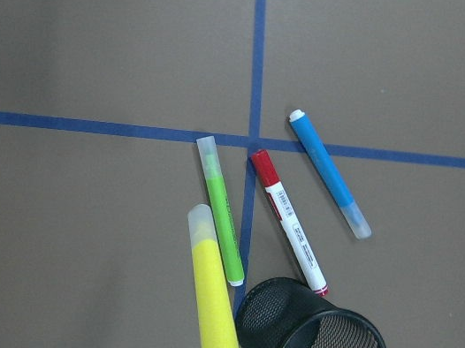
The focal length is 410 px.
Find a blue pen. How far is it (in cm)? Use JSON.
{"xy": [301, 125], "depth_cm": 36.5}
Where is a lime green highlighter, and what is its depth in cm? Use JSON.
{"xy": [208, 147], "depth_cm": 35.1}
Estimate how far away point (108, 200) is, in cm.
34.7
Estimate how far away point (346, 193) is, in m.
0.376
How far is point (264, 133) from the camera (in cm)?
37.1
